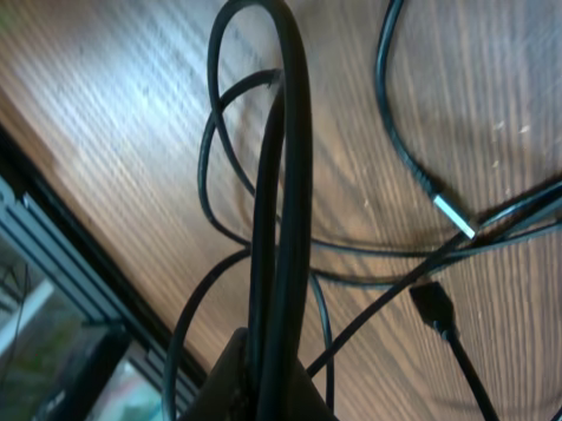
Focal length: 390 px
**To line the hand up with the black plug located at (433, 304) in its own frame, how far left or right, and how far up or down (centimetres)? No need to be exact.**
Shift 11 centimetres to the right and 8 centimetres down.

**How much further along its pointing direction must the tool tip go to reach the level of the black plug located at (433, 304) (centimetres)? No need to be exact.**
12 centimetres more.

